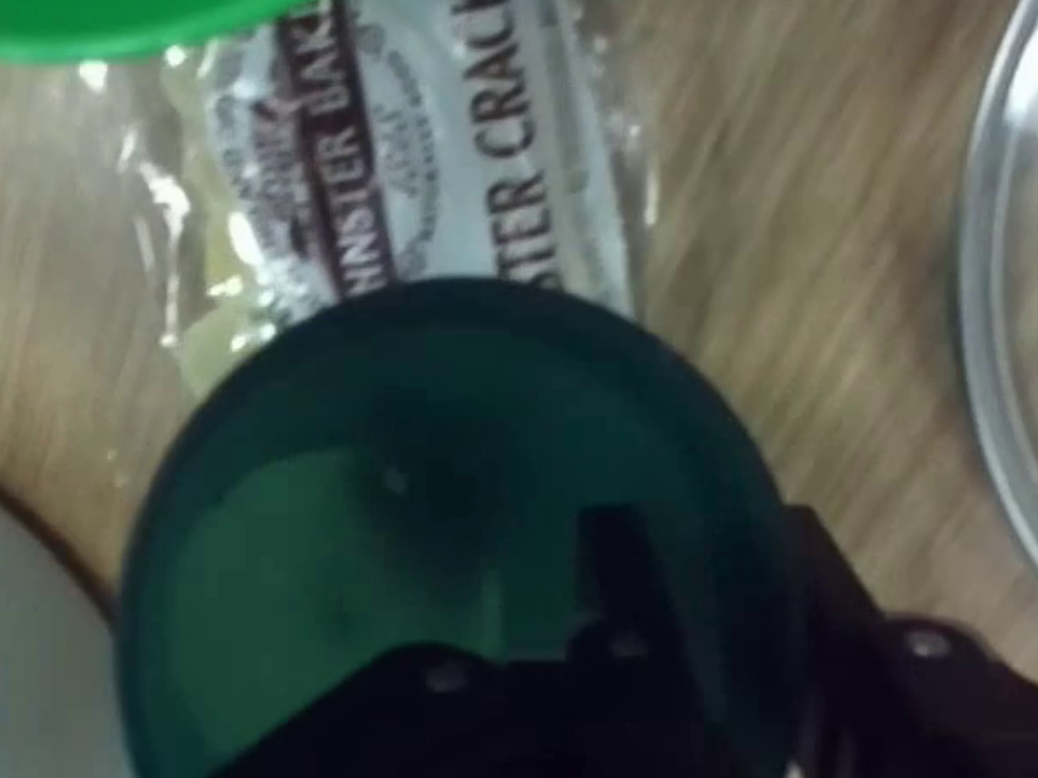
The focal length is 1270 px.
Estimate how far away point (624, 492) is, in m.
0.152
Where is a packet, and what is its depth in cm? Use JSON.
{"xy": [385, 142], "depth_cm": 18.4}
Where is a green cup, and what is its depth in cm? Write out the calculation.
Pixel: (470, 408)
Edge pixels: (131, 548), (784, 530)
Span in the image = √((784 - 131)² + (548 - 530)²) = 653 px
True span ≈ 8.2 cm
Depth = focal length · true span / span in the image = 1270 · 8.2 / 653 = 15.9 cm
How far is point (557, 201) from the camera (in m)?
0.186
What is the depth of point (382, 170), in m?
0.185
